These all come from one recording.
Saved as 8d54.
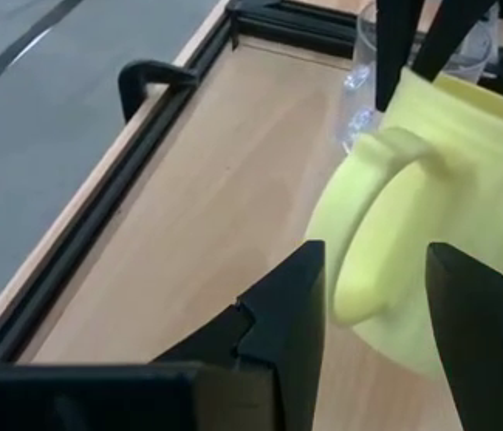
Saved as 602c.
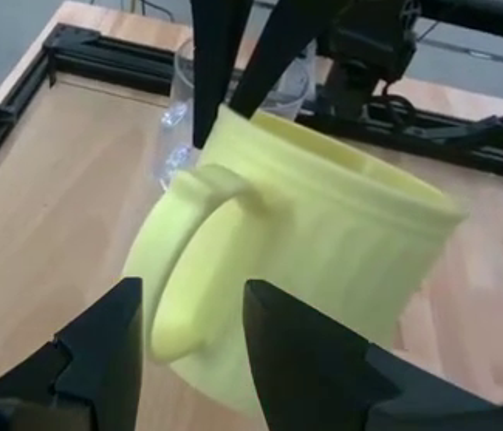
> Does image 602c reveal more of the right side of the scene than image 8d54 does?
yes
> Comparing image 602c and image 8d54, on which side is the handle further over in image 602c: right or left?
left
